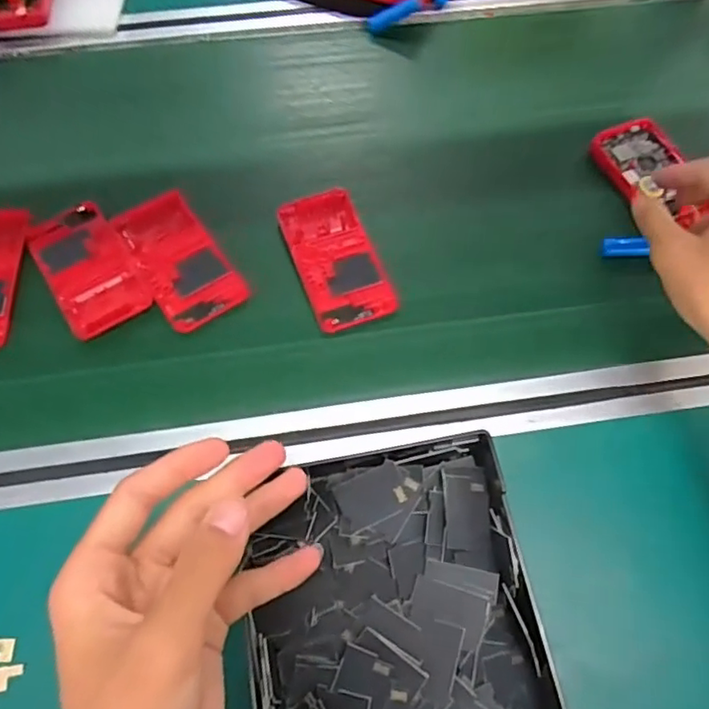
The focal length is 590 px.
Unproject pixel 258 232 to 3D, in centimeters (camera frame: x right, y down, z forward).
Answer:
(-7.8, -10.0, 48.4)

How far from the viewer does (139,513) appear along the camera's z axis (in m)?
0.267

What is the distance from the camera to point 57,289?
456 millimetres

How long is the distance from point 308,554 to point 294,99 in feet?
1.537

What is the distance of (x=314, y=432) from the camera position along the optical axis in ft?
1.373

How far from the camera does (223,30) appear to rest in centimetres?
61.0

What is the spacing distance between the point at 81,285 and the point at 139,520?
257mm

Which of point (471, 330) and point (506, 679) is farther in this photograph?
point (471, 330)

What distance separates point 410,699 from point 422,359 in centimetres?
23.0

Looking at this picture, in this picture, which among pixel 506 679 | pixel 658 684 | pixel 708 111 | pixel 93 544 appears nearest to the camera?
pixel 93 544

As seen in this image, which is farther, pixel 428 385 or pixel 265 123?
pixel 265 123

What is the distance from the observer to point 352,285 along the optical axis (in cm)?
46.2

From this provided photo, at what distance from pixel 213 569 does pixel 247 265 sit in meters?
0.282

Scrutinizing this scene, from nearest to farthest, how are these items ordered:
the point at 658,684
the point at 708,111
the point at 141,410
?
the point at 658,684
the point at 141,410
the point at 708,111

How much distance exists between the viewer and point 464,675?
12.99 inches

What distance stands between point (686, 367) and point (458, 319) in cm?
16.2

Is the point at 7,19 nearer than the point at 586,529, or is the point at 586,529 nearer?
the point at 586,529

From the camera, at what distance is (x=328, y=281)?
18.12 inches

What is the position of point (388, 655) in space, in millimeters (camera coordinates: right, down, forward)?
(19, 165, 324)

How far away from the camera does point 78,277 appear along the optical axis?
460 millimetres

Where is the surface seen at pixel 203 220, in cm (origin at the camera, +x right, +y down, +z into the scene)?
(-12.4, -11.0, 48.6)

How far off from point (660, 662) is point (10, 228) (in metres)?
0.562

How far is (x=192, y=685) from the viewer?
22.4 centimetres
